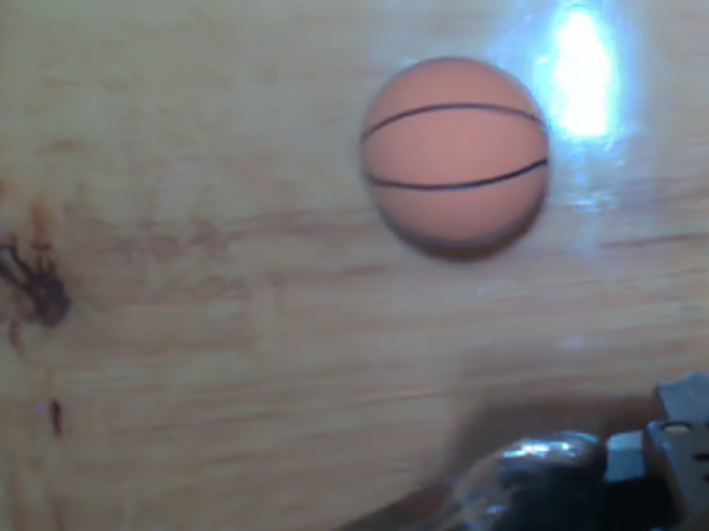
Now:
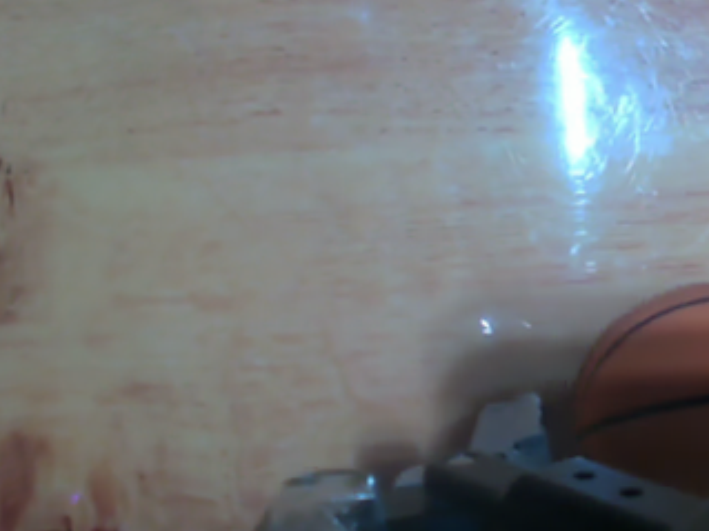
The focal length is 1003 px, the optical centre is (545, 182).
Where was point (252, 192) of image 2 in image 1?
[144, 9]
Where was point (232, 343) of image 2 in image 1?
[129, 115]
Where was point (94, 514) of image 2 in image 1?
[32, 232]
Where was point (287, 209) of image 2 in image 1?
[170, 22]
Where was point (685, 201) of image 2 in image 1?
[453, 20]
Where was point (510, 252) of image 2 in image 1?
[328, 54]
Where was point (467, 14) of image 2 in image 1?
out of view
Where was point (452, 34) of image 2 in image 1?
out of view
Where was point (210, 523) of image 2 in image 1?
[113, 239]
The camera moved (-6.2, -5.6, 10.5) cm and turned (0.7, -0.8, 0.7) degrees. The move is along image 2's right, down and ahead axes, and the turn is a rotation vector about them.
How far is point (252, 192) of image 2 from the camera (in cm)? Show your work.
Same point in image 1: (144, 9)
Lens distortion: small
With the camera's turn undone = (144, 9) rotated by (-0.7, 0.8, -0.7) degrees = (159, 27)
Disparity in y = 27 - 192 = -165 px
Pixels from centre = 27 - 182 = -155 px
Depth = (focal length × move down - pixels from centre × move ahead) / disparity = (1003 × (-5.6) - (-155) × 10.5) / (-165) = (-5616.8 - (-1627.5)) / (-165) = -3989.3 / (-165) = 24.2 cm
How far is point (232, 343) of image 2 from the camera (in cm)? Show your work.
Same point in image 1: (129, 115)
Lens distortion: small
With the camera's turn undone = (129, 115) rotated by (-0.7, 0.8, -0.7) degrees = (145, 133)
Disparity in y = 133 - 343 = -210 px
Pixels from centre = 133 - 182 = -49 px
Depth = (focal length × move down - pixels from centre × move ahead) / disparity = (1003 × (-5.6) - (-49) × 10.5) / (-210) = (-5616.8 - (-514.5)) / (-210) = -5102.3 / (-210) = 24.3 cm
